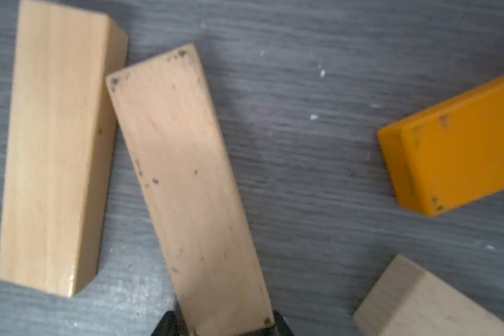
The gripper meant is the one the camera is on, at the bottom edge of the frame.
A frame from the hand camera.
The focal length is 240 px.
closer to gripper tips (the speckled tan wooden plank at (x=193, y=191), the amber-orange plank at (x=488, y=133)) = The speckled tan wooden plank
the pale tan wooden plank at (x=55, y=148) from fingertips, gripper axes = 0.06 m left, then 0.06 m up, then 0.01 m forward
